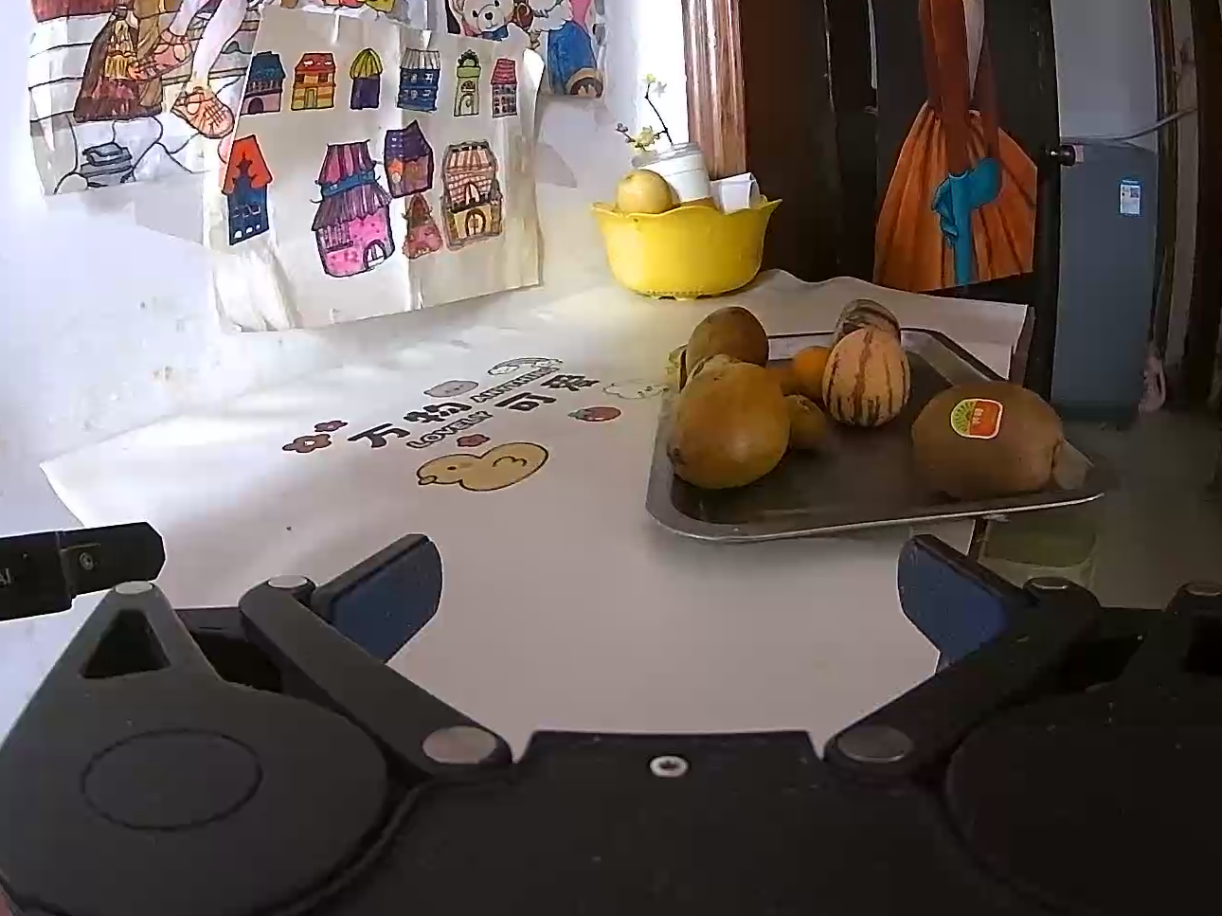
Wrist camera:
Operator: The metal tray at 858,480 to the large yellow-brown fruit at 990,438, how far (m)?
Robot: approx. 0.076 meters
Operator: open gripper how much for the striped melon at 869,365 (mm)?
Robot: approx. 47 millimeters
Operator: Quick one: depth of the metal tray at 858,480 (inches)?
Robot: approx. 12.5 inches
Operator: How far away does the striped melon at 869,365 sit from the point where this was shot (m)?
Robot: approx. 0.366 meters
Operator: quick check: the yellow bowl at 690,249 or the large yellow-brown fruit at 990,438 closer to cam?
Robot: the large yellow-brown fruit
